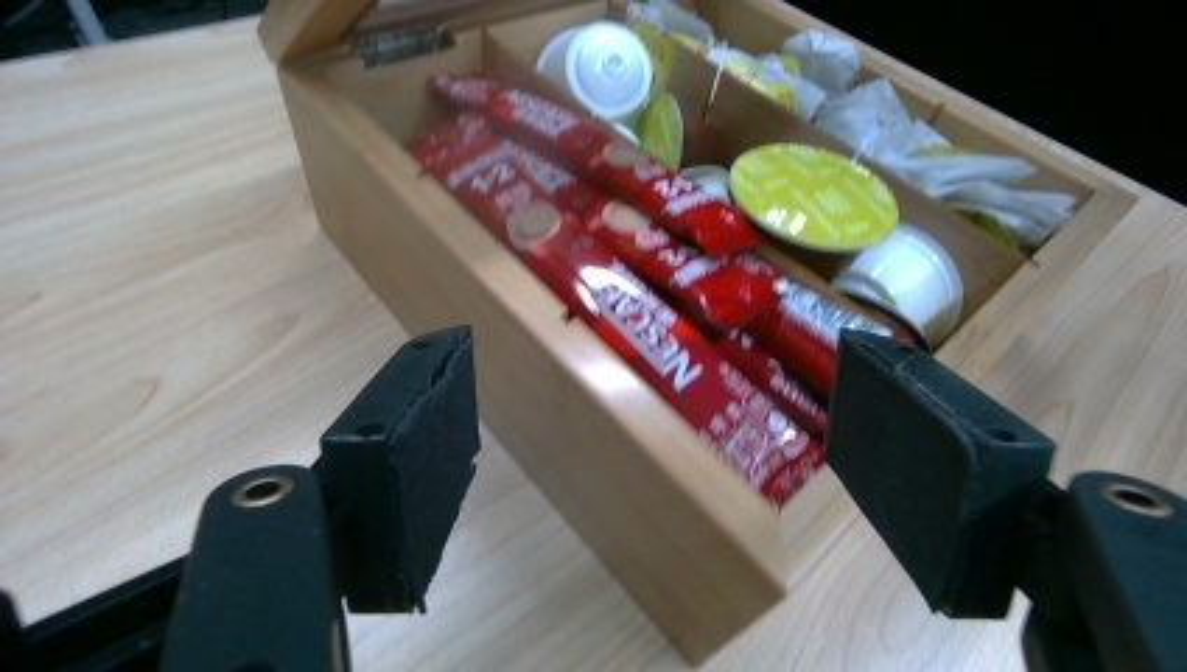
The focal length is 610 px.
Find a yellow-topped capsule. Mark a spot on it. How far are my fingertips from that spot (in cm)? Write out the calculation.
Where the fingertips would meet: pixel (645, 376), depth ≈ 11.4 cm
Yellow-topped capsule: pixel (813, 197), depth ≈ 18.6 cm
Ahead = object depth − fingertip depth = 18.6 − 11.4 = 7.2 cm
Right of the fingertips ≈ 5.8 cm
Down from the fingertips ≈ -5.0 cm
Straight-line distance = √(ahead² + right² + down²) = √(7.2² + 5.8² + (-5.0)²) = 10.5 cm
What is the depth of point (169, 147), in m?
0.286
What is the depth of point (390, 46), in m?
0.225
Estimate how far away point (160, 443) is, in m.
0.196
